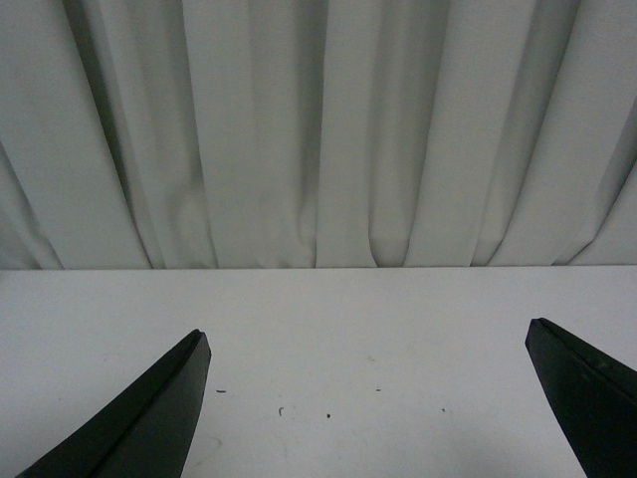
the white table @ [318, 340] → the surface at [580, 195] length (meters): 0.381
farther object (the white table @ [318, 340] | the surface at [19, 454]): white table @ [318, 340]
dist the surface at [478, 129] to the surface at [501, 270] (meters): 0.239
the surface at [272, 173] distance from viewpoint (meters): 0.492
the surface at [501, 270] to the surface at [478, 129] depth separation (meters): 0.141
